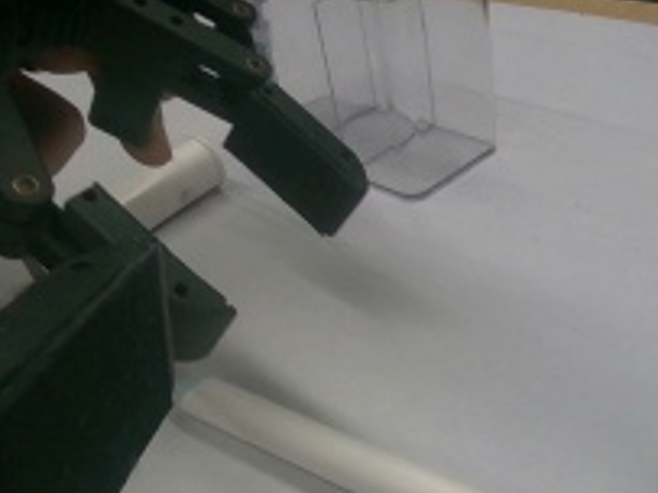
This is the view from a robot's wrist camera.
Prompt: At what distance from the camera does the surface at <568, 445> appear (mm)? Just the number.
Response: 182

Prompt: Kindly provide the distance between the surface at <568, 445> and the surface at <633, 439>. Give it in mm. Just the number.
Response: 17

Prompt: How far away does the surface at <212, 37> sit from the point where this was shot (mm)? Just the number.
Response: 197

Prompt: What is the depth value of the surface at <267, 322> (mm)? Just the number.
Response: 250

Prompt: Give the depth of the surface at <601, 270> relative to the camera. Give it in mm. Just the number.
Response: 237

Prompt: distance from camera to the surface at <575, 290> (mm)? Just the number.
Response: 231

